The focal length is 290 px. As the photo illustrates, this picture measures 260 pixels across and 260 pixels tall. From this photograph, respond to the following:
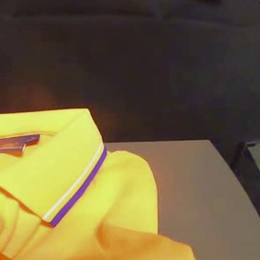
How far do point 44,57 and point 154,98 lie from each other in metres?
0.305

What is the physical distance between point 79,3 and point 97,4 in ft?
0.132

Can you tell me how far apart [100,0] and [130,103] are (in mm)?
290

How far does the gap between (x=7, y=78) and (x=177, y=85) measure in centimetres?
43.8

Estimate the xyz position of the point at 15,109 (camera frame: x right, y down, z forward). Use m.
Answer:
(-0.279, -0.057, 0.660)

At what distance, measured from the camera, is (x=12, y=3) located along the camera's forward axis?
52.7cm

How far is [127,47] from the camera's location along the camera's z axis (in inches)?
25.99

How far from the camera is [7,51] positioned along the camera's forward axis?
579mm

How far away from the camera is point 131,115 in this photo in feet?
2.488

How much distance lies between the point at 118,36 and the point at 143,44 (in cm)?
6.4

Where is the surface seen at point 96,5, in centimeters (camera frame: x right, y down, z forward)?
(-4.2, -30.7, 58.7)

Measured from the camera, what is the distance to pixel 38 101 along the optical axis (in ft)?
2.177

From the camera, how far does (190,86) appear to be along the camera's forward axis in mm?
766

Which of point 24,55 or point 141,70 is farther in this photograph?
point 141,70

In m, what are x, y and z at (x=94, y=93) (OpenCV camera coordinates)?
(-0.084, -0.100, 0.696)

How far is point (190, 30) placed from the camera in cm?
68.4

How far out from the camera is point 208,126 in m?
0.854

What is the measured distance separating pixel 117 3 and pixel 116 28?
0.067 meters

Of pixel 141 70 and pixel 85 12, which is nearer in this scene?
pixel 85 12

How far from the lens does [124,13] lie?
615 millimetres
